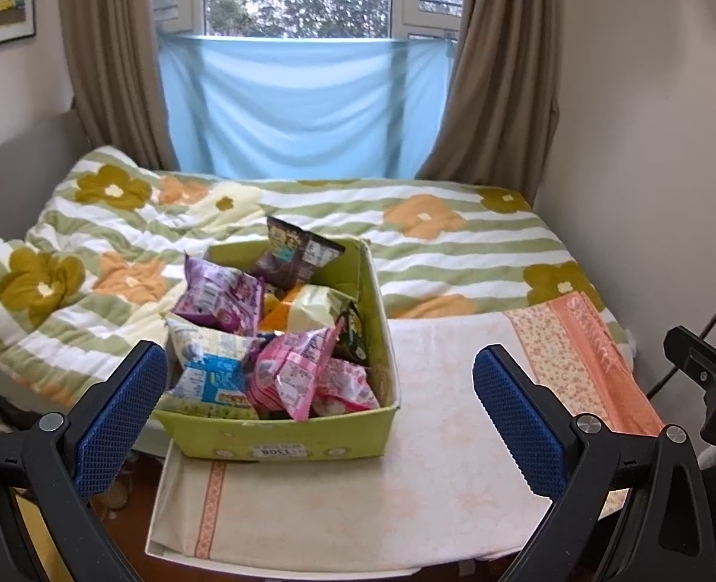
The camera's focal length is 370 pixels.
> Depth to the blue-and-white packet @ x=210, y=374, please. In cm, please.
32.3cm
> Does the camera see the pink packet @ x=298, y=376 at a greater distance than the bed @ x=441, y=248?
Nope
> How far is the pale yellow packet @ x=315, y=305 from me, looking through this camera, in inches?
17.9in
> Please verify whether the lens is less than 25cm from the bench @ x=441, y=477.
Nope
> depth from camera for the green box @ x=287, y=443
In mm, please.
350mm
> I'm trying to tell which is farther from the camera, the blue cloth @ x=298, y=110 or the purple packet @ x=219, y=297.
The blue cloth
